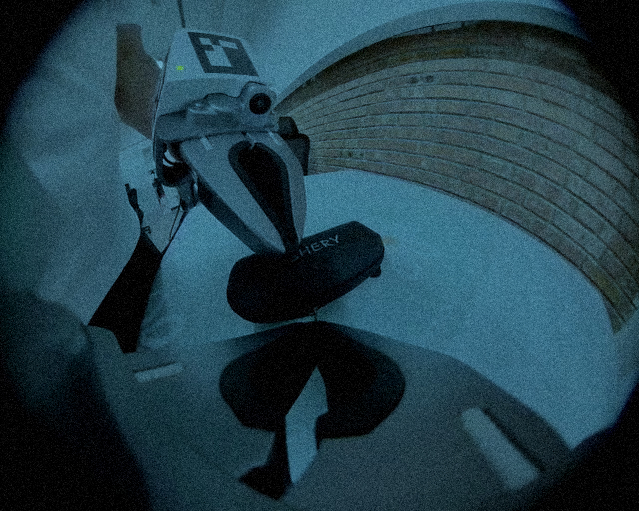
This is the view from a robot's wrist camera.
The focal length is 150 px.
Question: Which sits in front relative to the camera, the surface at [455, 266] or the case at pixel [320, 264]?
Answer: case at pixel [320, 264]

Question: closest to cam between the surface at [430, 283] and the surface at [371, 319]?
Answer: surface at [371, 319]

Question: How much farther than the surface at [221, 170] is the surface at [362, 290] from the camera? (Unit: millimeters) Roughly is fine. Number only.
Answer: 76

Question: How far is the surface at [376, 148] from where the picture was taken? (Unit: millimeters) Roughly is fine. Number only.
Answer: 637

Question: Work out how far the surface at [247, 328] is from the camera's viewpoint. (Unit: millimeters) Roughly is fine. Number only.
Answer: 124

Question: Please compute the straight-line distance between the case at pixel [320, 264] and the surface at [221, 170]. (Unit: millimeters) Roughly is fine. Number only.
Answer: 94

